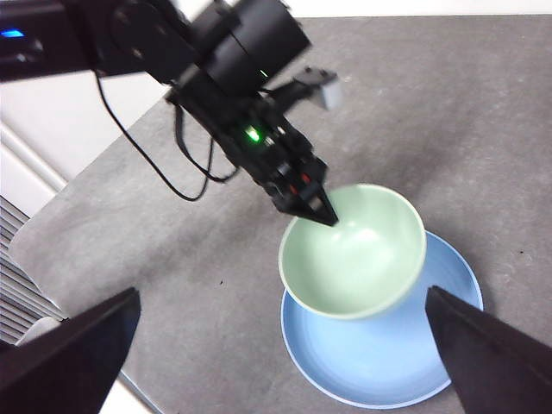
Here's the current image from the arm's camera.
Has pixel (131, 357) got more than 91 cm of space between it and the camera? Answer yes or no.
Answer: no
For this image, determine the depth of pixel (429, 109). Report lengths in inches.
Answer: Roughly 22.6 in from the viewpoint.
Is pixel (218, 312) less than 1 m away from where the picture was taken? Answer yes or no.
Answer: yes
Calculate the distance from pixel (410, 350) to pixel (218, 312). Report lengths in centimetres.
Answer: 22.6 cm
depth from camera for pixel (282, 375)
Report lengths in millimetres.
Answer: Maybe 404 mm.
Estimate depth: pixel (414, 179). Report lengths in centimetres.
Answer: 50.4 cm from the camera.
